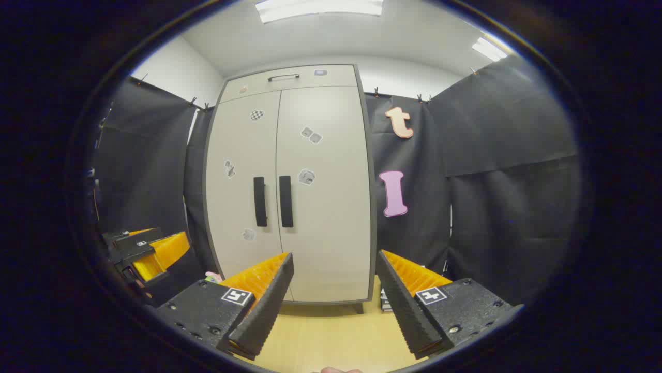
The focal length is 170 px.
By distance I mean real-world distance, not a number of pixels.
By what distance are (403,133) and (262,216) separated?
3.332 feet

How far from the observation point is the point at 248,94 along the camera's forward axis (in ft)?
1.42

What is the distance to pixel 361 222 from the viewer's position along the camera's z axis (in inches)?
17.22

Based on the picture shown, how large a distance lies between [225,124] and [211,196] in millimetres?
270

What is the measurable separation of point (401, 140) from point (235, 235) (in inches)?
42.68

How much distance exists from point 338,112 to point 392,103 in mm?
860

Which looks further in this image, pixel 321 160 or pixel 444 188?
pixel 444 188

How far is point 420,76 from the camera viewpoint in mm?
1054

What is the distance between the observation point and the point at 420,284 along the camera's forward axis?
0.262 feet

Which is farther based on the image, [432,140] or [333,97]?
[432,140]

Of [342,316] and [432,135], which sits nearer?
[342,316]

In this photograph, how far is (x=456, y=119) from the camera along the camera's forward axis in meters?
0.77

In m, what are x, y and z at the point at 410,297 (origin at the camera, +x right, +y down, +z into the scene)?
(0.044, 0.069, 0.068)

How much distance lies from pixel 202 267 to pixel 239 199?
101.8 cm

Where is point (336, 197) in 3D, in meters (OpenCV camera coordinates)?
(0.011, 0.020, 0.435)

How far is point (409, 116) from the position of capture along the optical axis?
994 millimetres

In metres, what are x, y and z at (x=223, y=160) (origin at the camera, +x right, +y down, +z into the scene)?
(-0.333, -0.103, 0.421)

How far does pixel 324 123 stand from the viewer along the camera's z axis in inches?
17.21

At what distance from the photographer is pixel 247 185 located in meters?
0.43

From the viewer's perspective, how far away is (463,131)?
73.3 cm

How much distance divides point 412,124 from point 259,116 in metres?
1.01
